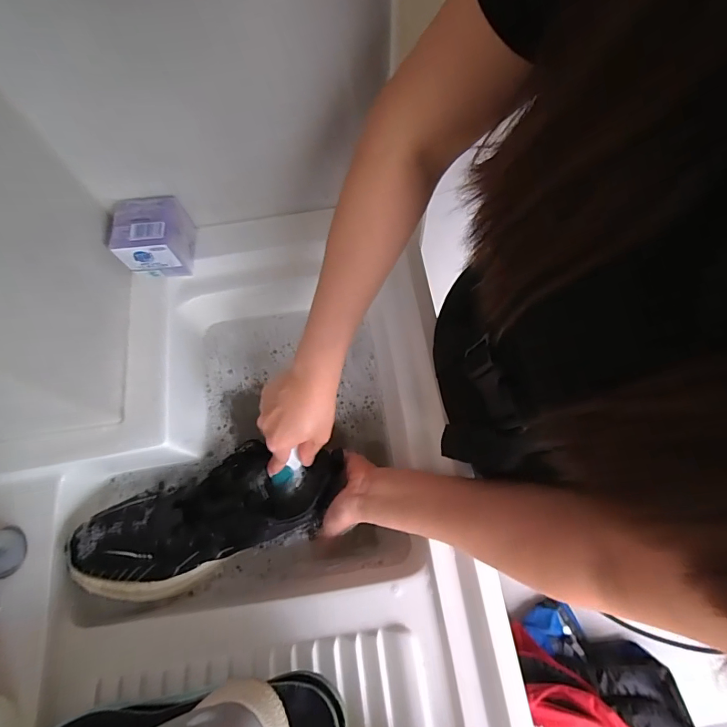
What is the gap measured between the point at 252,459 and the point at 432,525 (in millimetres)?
253

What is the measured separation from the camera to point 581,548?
12.14 inches

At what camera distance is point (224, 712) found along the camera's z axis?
1.073 feet

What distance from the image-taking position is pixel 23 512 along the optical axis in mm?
458

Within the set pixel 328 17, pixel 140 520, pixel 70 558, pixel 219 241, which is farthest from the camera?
pixel 219 241

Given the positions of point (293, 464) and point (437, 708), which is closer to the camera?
point (437, 708)

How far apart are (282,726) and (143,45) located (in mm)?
588

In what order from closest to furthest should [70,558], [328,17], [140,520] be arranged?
[328,17] → [70,558] → [140,520]

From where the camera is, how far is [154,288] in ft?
1.76

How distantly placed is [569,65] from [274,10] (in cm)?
27.8

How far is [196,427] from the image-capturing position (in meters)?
0.56

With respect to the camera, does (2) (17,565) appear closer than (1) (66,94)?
No

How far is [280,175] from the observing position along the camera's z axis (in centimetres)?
51.4

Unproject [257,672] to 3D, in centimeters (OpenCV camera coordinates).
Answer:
(-10.2, 29.7, 40.5)

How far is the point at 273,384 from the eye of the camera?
1.494ft

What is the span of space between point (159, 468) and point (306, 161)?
0.42m

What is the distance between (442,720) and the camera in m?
0.39

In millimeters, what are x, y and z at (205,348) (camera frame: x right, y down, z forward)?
(-218, -21, 583)

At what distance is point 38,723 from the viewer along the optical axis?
1.278 ft

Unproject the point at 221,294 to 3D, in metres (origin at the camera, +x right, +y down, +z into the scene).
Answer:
(-0.187, -0.091, 0.555)

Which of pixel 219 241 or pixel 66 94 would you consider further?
pixel 219 241

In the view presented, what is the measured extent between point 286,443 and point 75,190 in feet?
1.18

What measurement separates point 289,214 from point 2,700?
1.943 feet
